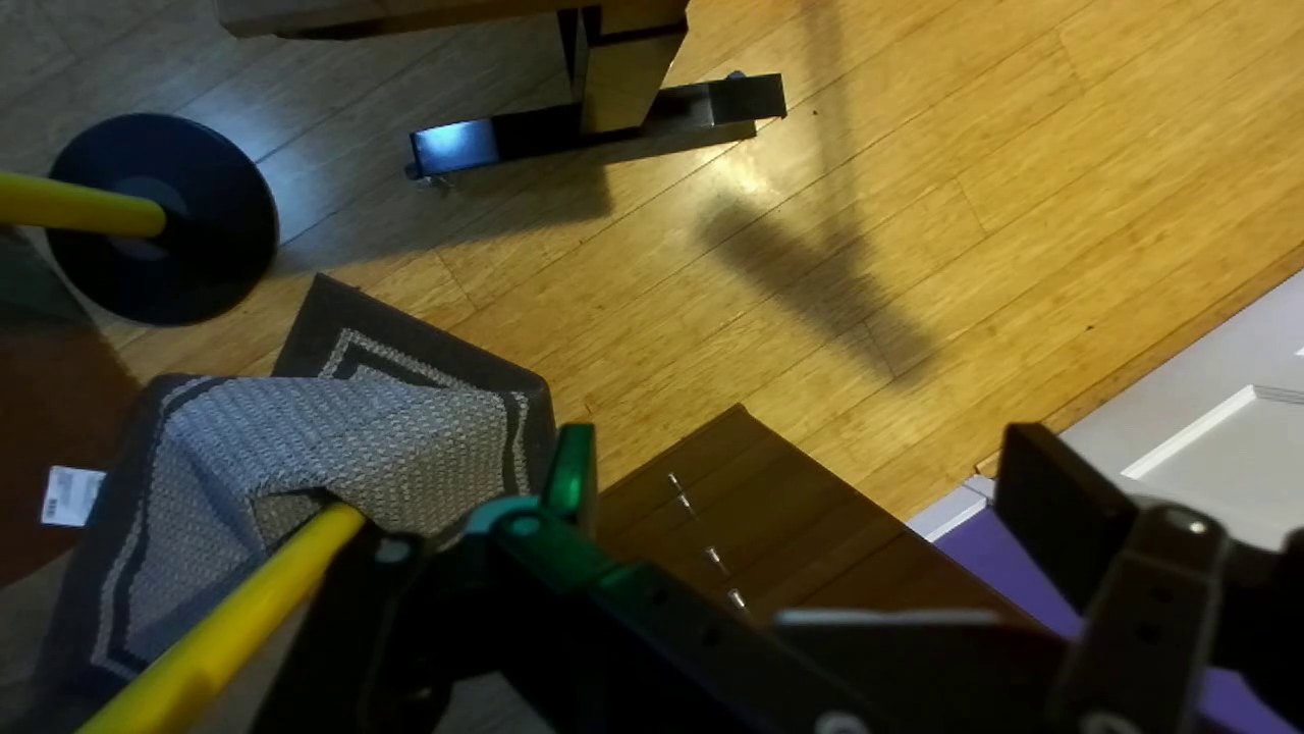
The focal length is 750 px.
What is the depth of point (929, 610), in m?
0.595
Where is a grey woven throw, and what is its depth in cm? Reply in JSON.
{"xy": [404, 429], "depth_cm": 123.2}
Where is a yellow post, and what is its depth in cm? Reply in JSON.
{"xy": [160, 704], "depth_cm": 62.7}
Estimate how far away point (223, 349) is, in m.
1.352
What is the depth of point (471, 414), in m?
1.303
